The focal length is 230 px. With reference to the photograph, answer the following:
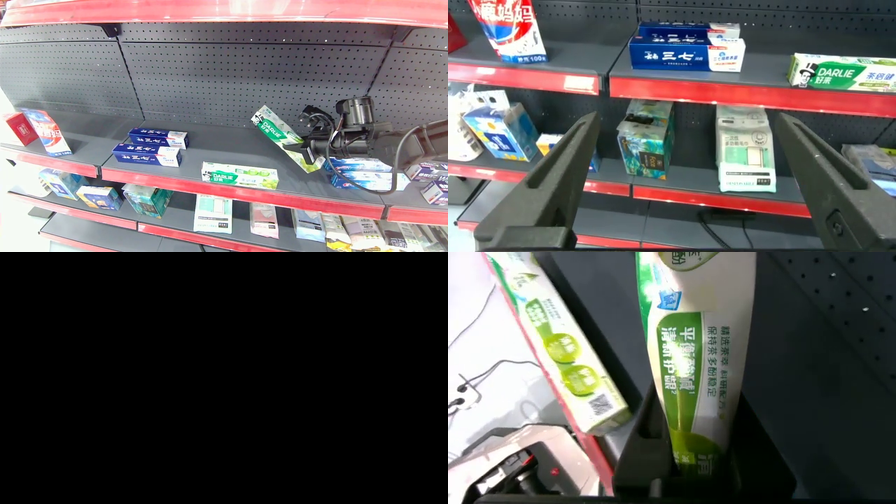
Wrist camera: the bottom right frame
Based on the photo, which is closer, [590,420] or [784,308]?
[590,420]

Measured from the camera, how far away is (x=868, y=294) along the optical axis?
8.96 inches

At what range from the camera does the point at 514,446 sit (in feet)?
2.90

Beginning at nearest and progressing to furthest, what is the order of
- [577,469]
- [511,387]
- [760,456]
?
1. [760,456]
2. [577,469]
3. [511,387]

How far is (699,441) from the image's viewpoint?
0.07 metres

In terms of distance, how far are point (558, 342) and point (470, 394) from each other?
4.142ft

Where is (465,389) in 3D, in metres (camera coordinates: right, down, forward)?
(-0.988, 0.063, 1.110)

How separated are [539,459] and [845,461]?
960 millimetres

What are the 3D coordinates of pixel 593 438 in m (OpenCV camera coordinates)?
(-0.076, 0.061, 0.227)

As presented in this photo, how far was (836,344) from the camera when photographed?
269mm

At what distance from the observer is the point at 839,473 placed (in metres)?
0.23

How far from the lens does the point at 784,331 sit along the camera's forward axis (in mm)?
270

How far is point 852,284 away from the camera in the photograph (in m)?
0.23

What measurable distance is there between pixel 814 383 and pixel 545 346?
10.61 inches

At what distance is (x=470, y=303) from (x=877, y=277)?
1585mm

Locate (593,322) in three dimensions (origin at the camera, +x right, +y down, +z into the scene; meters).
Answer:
(-0.087, -0.060, 0.259)

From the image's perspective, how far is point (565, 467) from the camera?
34.20 inches

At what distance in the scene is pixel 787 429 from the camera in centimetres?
23.7

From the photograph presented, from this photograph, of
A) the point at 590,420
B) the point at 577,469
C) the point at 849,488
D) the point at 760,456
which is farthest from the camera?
the point at 577,469

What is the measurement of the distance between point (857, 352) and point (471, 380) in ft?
4.85

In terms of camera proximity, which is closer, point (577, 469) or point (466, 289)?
point (577, 469)

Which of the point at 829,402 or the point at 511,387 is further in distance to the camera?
the point at 511,387

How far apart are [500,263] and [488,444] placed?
36.45 inches
